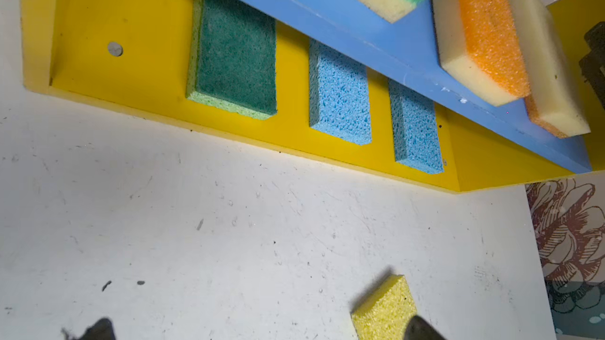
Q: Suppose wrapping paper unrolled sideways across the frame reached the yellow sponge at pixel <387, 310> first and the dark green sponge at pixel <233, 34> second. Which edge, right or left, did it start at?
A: Right.
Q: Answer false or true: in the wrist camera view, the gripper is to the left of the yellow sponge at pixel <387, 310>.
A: True.
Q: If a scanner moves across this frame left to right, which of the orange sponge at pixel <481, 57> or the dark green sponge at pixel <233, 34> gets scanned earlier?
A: The dark green sponge.
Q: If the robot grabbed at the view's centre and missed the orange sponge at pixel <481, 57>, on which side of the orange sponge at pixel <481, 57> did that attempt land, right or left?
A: Left.
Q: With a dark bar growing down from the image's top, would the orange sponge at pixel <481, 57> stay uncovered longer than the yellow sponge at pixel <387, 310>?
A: No.
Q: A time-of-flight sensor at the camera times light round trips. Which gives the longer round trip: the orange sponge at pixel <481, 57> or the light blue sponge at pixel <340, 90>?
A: The light blue sponge.
